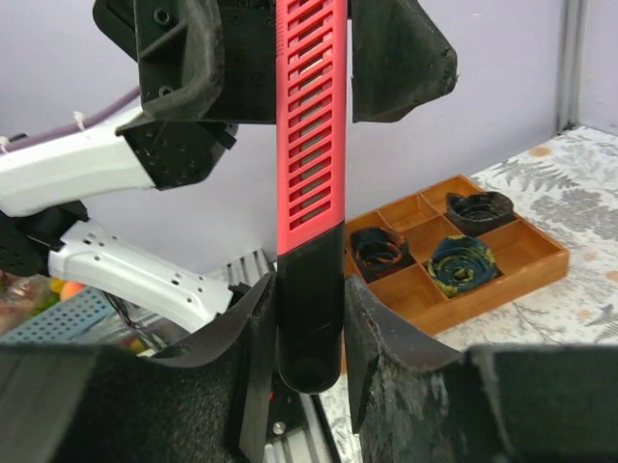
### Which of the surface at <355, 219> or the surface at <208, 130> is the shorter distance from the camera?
surface at <208, 130>

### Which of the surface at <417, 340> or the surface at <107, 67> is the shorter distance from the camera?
surface at <417, 340>

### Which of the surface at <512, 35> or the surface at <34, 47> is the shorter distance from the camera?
surface at <34, 47>

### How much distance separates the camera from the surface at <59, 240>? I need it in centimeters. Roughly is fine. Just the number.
39

